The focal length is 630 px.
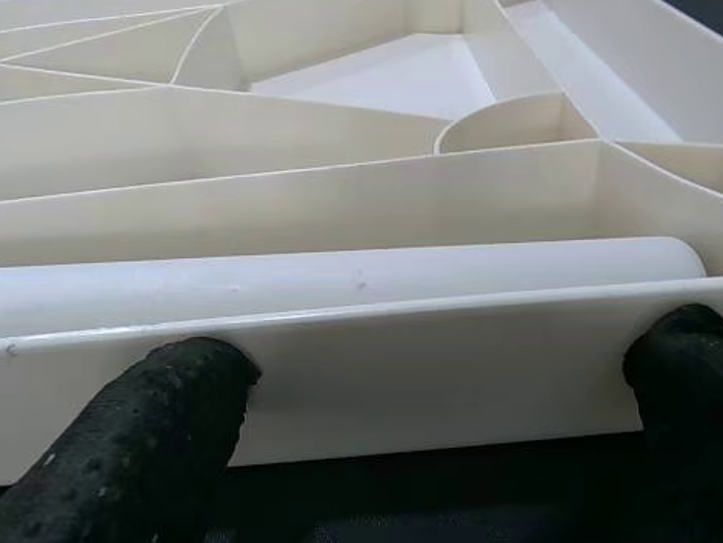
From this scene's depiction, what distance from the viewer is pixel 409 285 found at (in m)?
0.105

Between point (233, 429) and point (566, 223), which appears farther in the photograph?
point (566, 223)

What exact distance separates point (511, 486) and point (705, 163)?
77 mm

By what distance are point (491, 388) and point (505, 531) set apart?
0.104 ft

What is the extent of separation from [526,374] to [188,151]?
123 mm

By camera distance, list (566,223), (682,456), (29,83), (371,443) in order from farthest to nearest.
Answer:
(29,83) → (566,223) → (371,443) → (682,456)

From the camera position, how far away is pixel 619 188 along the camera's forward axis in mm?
129

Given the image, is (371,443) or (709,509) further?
(371,443)

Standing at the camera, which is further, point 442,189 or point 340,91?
point 340,91

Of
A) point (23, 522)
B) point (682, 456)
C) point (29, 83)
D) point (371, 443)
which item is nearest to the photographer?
point (23, 522)

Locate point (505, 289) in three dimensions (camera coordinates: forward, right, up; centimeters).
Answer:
(10.3, 2.4, -0.3)

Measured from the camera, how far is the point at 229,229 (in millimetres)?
133

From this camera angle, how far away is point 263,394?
97mm

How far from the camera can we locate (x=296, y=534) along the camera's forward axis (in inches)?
4.43

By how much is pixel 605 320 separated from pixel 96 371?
0.072 metres

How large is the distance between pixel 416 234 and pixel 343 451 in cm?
4.9

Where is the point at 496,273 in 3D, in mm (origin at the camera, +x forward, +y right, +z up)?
(106, 23, 0)

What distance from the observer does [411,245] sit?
0.133 m

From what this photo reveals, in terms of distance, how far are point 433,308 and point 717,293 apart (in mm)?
39

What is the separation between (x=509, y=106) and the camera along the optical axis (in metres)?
0.164

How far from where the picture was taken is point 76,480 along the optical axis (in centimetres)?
6.0

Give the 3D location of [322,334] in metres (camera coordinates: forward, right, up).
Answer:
(0.089, -0.005, -0.009)

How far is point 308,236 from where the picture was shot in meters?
0.133
